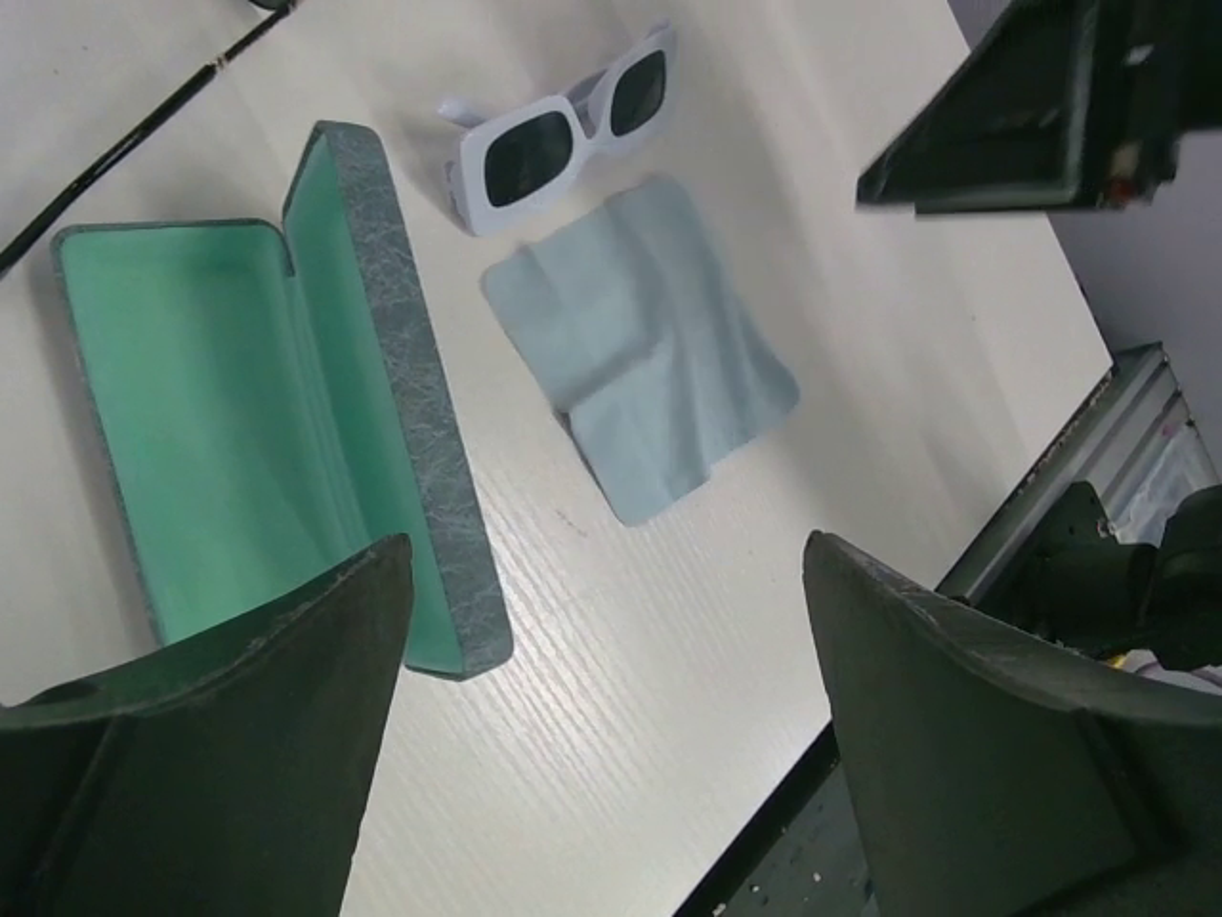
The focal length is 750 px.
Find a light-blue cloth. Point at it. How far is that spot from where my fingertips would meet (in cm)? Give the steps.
Where the fingertips would meet: pixel (608, 553), depth ~ 14.9 cm
Light-blue cloth: pixel (621, 310), depth ~ 34.5 cm
Forward = object depth - fingertip depth = 34.5 - 14.9 = 19.6 cm
Right of the fingertips ~ 0.4 cm
Down from the fingertips ~ -8.9 cm
Distance = sqrt(forward**2 + right**2 + down**2) = sqrt(19.6**2 + 0.4**2 + (-8.9)**2) = 21.5 cm
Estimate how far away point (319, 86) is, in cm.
28.6
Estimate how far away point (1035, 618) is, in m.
0.458
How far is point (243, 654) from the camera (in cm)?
8.8
